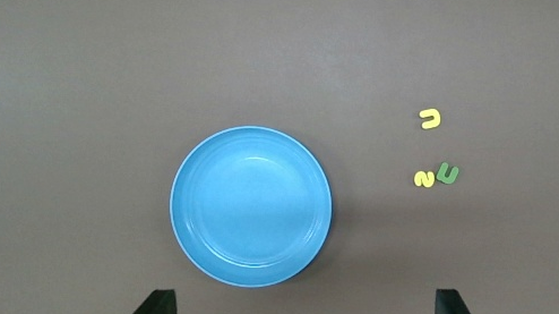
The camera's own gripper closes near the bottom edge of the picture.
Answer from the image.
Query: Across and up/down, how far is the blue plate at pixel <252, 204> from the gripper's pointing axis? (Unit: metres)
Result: To line the gripper up with the blue plate at pixel <252, 204> in its own frame, it should move 0.094 metres to the left and 0.062 metres down.
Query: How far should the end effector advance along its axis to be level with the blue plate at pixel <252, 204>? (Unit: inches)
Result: The blue plate at pixel <252, 204> is 15.2 inches ahead.
